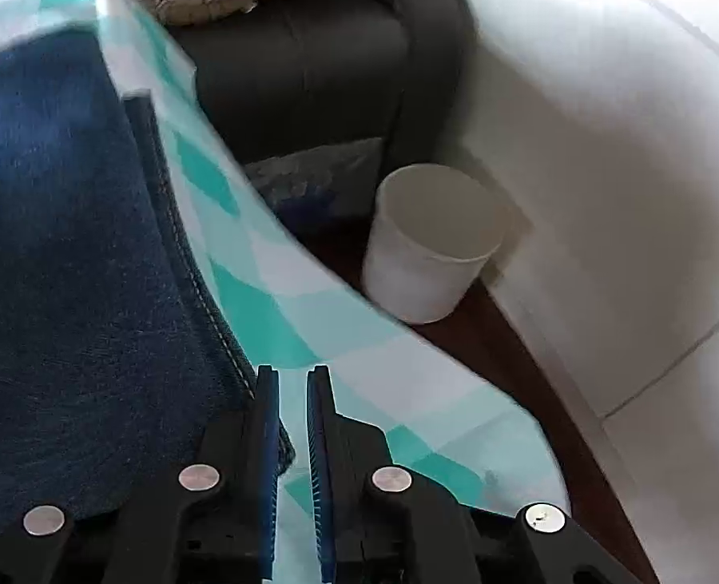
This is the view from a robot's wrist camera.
1. Length of the straight line joining point column 601, row 460 and point column 157, row 244 (centimeters)? Roughly is fine.
89 centimetres.
2. How far does the camera sit from point column 414, row 399 (centimeters)? Roughly is fine.
20 centimetres.
3. As seen in the photo, which lies farther from the camera: point column 427, row 424 or the black armchair at column 332, row 69? Not visible? Then just say "n/a".
The black armchair at column 332, row 69.
4. At which pixel can you see any cloth, and how far away, in centimeters? Not visible? Then just say "n/a".
column 364, row 372, 21 centimetres
